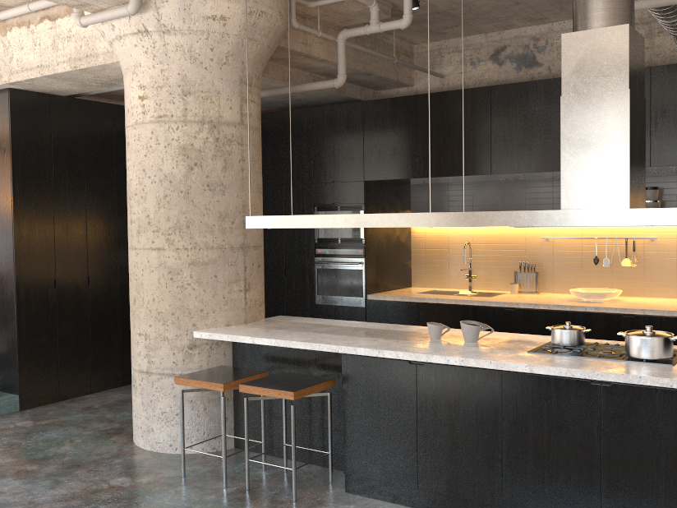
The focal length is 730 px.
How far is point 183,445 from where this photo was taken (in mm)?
5049

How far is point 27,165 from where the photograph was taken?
7.01 metres

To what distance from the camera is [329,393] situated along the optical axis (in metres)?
4.85

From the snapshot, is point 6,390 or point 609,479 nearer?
point 609,479

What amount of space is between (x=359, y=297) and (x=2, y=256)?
3537mm

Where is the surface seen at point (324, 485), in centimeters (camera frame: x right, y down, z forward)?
(-9, 153, 484)

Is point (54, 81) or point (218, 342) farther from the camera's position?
point (54, 81)

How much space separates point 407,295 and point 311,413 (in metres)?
2.72

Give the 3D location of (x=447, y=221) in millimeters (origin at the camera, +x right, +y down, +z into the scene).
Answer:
(665, -198, 4423)

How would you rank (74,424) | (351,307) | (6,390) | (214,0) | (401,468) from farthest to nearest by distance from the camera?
1. (351,307)
2. (6,390)
3. (74,424)
4. (214,0)
5. (401,468)

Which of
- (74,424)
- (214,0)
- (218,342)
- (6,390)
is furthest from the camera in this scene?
(6,390)

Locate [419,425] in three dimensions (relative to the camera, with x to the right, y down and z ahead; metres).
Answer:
(0.49, 1.02, 4.35)

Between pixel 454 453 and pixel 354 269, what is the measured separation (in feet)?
12.5

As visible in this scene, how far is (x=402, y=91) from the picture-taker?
28.3 feet

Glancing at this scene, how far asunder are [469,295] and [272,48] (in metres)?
3.42

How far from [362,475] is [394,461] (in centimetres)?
27

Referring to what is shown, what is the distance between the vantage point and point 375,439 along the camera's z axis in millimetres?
4534

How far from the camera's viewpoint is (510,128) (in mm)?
6796

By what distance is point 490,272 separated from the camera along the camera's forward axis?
26.4ft

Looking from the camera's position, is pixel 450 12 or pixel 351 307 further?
pixel 351 307

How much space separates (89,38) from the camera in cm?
595

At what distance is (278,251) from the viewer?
848 centimetres

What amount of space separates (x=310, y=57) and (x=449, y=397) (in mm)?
4006
